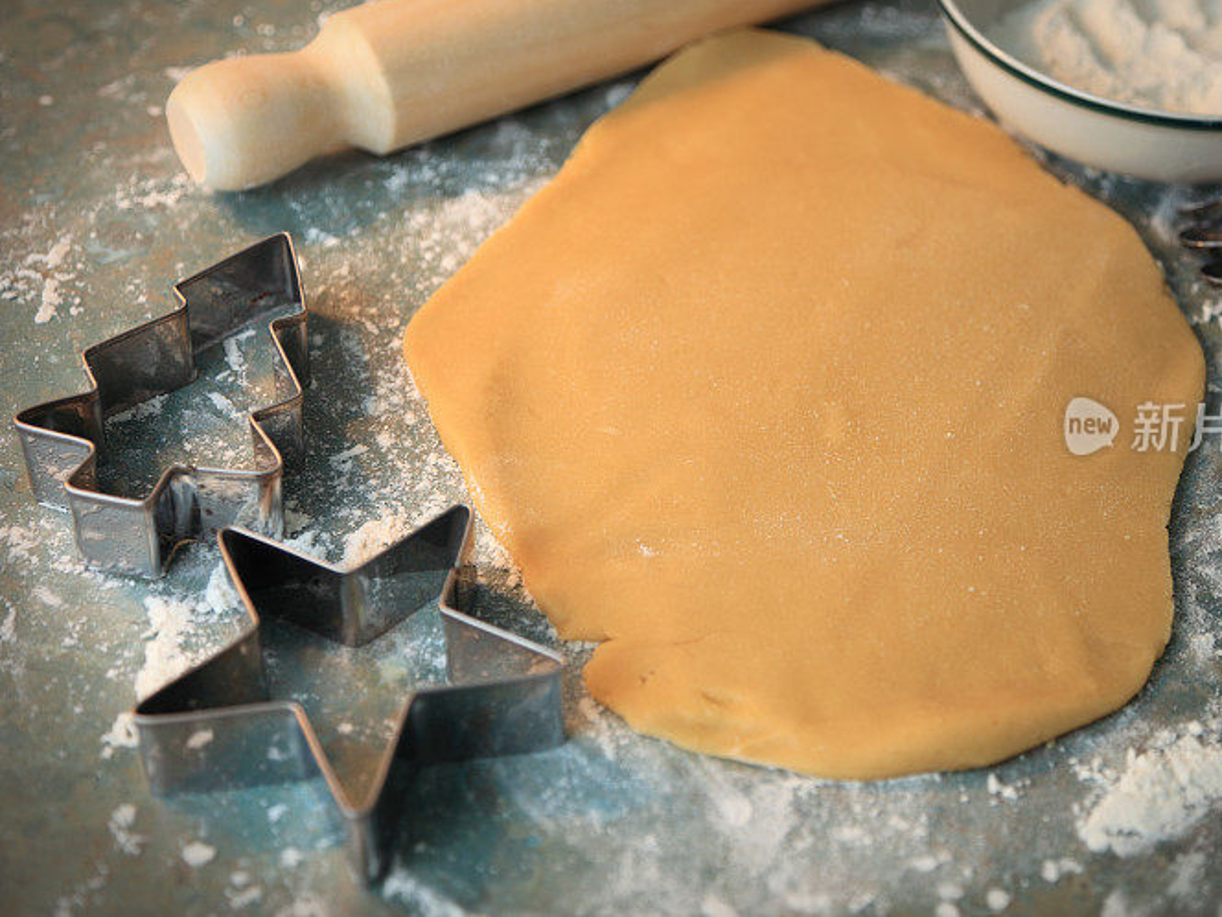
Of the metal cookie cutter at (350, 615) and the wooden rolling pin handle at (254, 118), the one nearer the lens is the metal cookie cutter.
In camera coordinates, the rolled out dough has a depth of 485 millimeters.
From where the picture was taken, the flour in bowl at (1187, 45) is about 556 millimeters away.
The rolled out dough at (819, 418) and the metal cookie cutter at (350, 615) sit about 118 millimeters from each other.
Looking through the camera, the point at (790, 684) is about 439 millimeters away.
